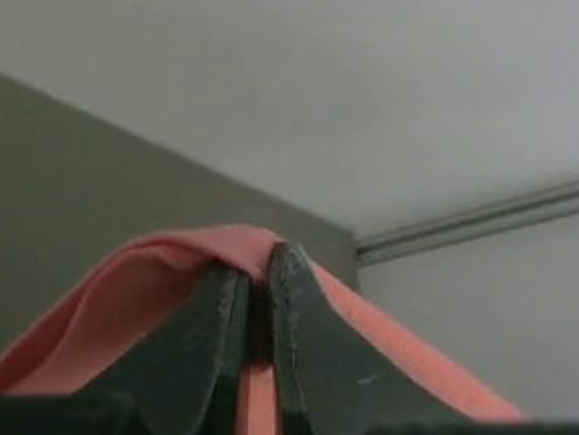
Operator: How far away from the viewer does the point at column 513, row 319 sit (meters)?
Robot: 0.965m
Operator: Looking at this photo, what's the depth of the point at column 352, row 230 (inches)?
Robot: 41.1in
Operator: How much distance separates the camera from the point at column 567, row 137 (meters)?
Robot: 0.815m
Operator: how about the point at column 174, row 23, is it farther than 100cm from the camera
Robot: No
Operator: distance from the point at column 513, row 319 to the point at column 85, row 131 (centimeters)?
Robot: 56.6cm
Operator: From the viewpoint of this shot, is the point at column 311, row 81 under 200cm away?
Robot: Yes
